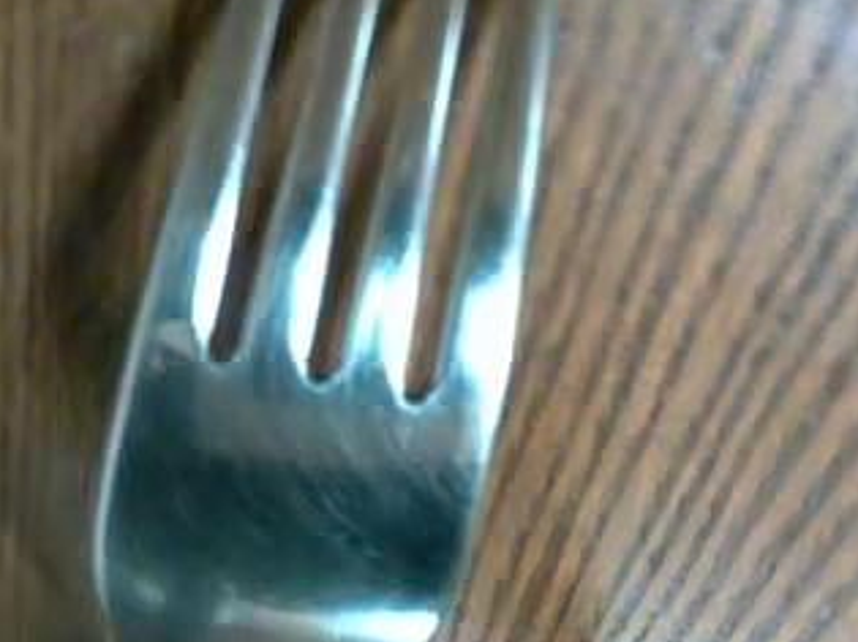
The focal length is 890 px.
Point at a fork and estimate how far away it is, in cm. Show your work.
Pixel: (295, 480)
Endpoints: (123, 368), (492, 450)
Apparent size = √((492 - 123)² + (450 - 368)²) = 378 px
Real size ≈ 3.2 cm
Depth = focal length · real size / apparent size = 890 · 3.2 / 378 = 7.5 cm
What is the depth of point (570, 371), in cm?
7.6
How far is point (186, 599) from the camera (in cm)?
8.0
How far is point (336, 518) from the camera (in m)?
0.08
